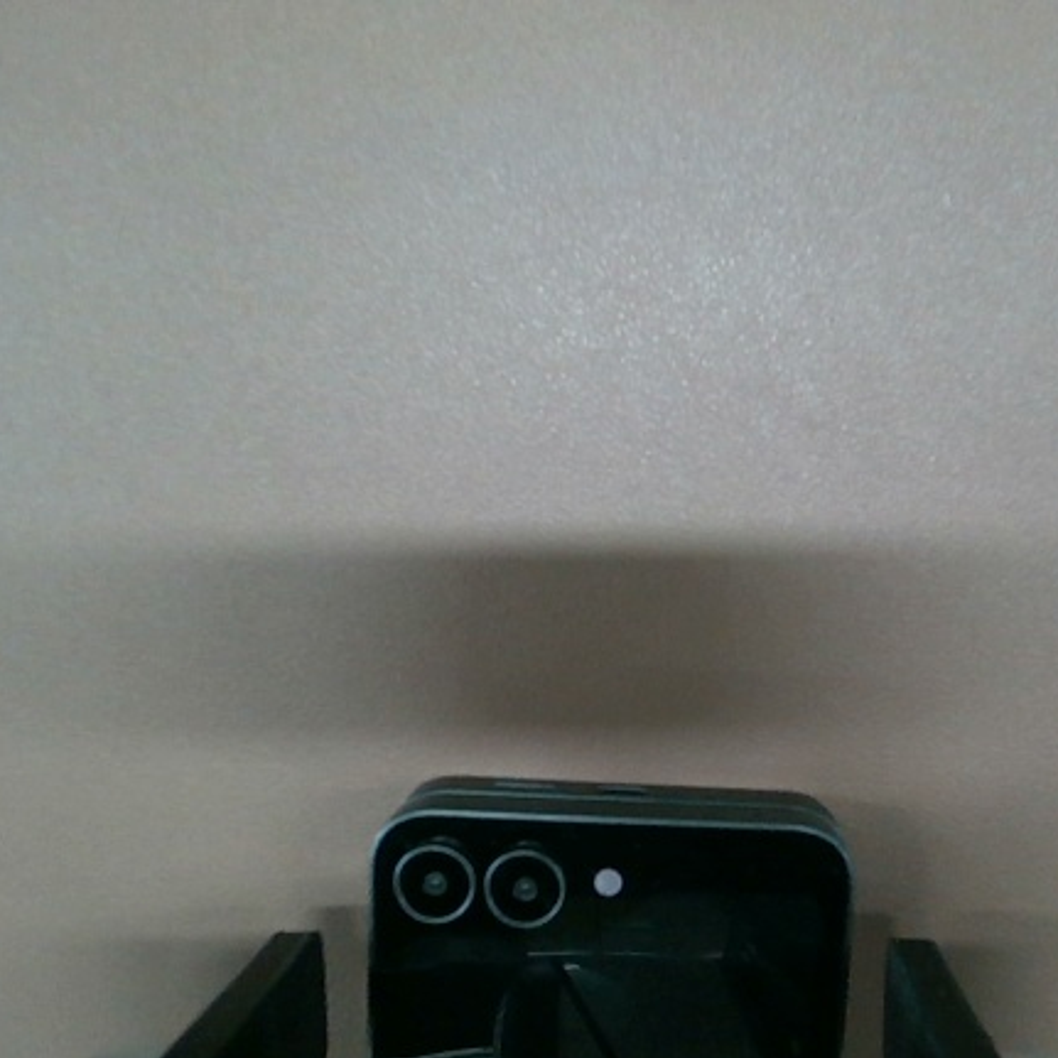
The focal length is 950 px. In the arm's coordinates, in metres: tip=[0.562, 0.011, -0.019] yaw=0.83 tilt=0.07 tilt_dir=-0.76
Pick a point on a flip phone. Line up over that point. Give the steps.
Flip phone: pixel (607, 983)
Spot straight below the gripper: (608, 959)
Gap right in the image ≈ 0.002 m
Gap up in the image ≈ 0.011 m (measured in the arm's xy plane; from this camera angle, the point appears below the landing spot)
Image right, in the arm's axes = (cos(yaw), sin(yaw)) = (cos(0.83), sin(0.83)) = (0.675, 0.738)
Image up, in the arm's axes = (-sin(yaw), cos(yaw)) = (-0.738, 0.675)
Move = gap right × image right + gap up × image up = 0.002 × (0.675, 0.738) + 0.011 × (-0.738, 0.675) = (-0.007, 0.009) m
Goal = tip + move = (0.562, 0.011) + (-0.007, 0.009) = (0.555, 0.020) m
Length of the move = √((-0.007)² + 0.009²) = 0.011 m
Lined up before moving (within 0.02 m)? 0.011 < 0.02, so yes
